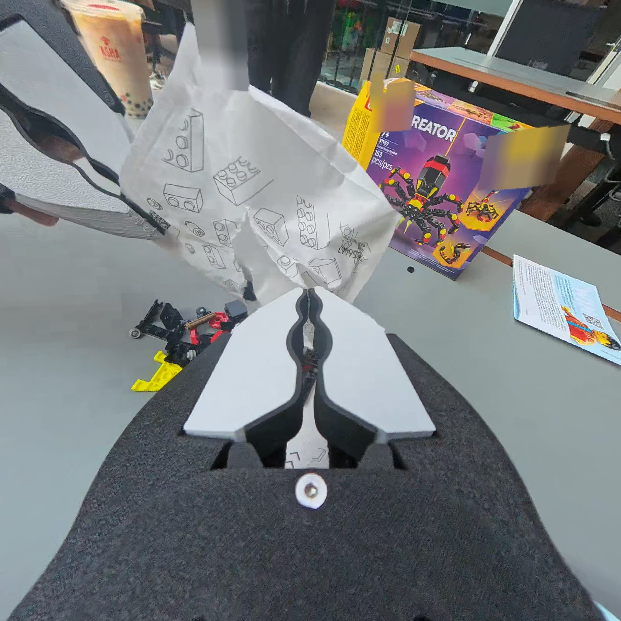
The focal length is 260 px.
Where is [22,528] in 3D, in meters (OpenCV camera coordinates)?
(-0.148, 0.112, 0.134)

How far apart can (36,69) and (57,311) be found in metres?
0.168

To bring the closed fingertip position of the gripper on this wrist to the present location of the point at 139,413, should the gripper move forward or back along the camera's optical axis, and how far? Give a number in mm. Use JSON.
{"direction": "back", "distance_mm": 77}

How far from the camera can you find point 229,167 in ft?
0.370

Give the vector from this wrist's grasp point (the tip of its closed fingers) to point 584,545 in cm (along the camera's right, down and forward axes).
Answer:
(17.2, 15.7, 2.0)

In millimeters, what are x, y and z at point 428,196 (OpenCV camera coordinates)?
(121, -117, 267)

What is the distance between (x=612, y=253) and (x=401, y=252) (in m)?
0.356

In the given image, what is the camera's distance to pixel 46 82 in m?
0.113

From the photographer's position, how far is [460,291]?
0.962ft

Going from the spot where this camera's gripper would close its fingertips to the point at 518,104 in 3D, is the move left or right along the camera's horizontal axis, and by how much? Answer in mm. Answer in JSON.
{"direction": "right", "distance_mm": 1006}

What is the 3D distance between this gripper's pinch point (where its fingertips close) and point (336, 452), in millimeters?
104

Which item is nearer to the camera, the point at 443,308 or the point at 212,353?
the point at 212,353

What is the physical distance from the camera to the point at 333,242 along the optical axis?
5.30 inches

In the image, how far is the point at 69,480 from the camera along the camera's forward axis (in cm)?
14.8

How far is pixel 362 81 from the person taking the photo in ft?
11.479

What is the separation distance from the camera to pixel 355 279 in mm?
153

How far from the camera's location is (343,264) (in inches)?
5.63

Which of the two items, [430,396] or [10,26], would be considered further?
[10,26]

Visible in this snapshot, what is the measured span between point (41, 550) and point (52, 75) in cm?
22.4

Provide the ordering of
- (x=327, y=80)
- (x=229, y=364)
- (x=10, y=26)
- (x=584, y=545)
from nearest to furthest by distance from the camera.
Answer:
1. (x=229, y=364)
2. (x=10, y=26)
3. (x=584, y=545)
4. (x=327, y=80)

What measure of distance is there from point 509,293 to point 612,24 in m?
3.777

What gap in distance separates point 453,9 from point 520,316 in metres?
3.934

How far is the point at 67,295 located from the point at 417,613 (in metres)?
0.292

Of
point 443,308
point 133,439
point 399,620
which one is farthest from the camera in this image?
point 443,308

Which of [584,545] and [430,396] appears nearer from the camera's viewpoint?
[430,396]

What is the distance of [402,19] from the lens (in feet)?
9.342

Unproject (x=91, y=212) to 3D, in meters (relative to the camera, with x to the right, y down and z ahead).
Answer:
(-0.104, -0.047, 0.124)
